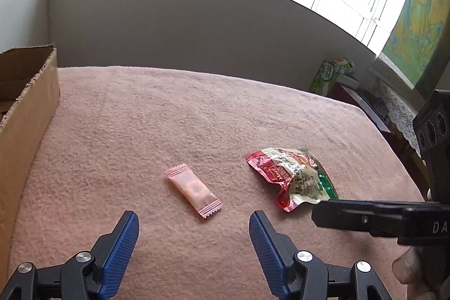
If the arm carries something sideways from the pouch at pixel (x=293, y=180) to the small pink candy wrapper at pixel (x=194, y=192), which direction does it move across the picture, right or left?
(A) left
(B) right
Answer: A
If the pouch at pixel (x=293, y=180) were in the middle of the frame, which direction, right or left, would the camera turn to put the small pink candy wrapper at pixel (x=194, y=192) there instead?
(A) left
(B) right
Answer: A
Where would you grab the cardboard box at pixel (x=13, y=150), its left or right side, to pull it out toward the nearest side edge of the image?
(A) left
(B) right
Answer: A
